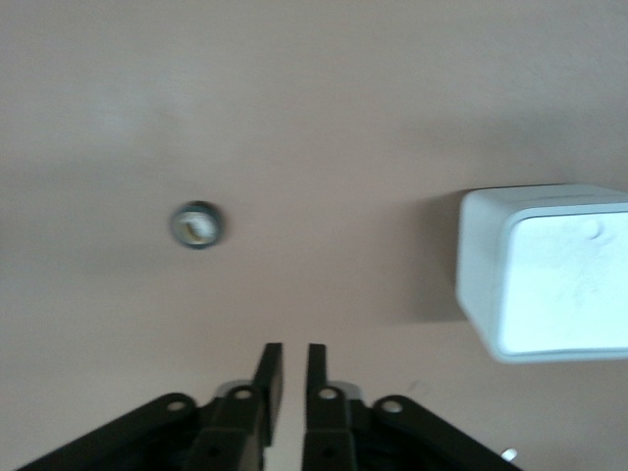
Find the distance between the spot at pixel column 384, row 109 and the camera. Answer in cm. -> ~39.9 cm.
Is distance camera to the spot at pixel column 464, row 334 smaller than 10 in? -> Nope.
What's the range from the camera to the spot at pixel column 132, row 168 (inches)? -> ~16.7 in.
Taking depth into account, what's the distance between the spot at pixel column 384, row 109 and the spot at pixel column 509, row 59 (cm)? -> ~13.4 cm.
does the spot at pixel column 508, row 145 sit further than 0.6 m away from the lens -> Nope.
